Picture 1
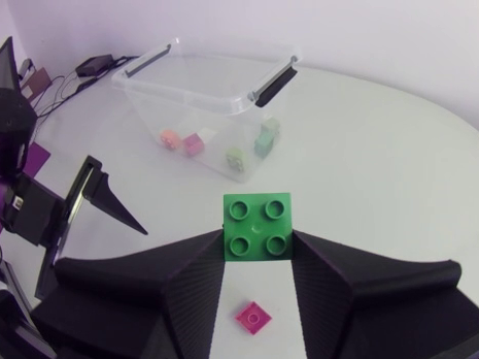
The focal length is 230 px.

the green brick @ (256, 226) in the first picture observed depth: 4.3 inches.
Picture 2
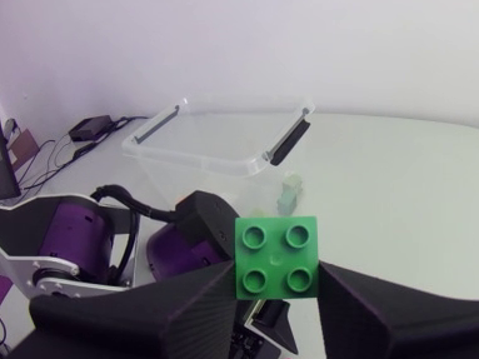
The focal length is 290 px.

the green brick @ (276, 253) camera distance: 4.3 inches.
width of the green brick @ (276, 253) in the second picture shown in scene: 1.3 inches.
